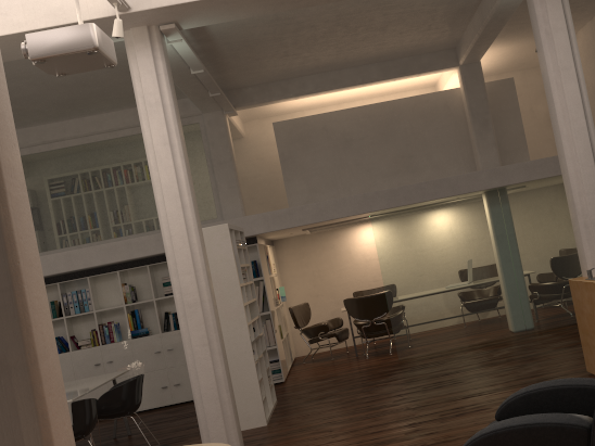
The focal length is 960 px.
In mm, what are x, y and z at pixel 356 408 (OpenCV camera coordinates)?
(772, 2416, 12519)

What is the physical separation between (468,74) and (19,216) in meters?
13.5

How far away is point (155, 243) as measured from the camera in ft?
54.8

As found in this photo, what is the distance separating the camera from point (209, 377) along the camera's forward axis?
1105 cm

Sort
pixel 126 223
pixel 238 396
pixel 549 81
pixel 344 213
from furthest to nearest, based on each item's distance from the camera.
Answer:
pixel 126 223, pixel 344 213, pixel 238 396, pixel 549 81

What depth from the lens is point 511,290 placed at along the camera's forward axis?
16801 mm

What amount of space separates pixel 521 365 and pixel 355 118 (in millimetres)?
6599

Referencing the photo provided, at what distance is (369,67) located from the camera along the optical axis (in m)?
17.5

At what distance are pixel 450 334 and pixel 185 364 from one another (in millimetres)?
4650

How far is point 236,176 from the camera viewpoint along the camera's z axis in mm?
17587

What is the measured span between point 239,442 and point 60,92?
22.8 ft

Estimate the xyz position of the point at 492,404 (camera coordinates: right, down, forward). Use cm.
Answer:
(220, 206, 1075)

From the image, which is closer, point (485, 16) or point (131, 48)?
point (131, 48)

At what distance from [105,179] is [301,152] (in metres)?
3.56

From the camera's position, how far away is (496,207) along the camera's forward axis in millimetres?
16865

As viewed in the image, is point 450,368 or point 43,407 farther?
point 450,368

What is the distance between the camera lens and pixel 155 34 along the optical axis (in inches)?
444

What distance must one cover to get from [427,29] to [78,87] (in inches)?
219

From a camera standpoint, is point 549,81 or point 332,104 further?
point 332,104

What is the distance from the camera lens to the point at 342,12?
13.5 meters

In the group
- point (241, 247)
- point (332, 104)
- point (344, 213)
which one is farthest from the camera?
point (332, 104)

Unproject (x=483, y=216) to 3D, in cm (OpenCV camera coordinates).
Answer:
(330, -12, 1687)

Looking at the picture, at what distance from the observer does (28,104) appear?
1588 centimetres
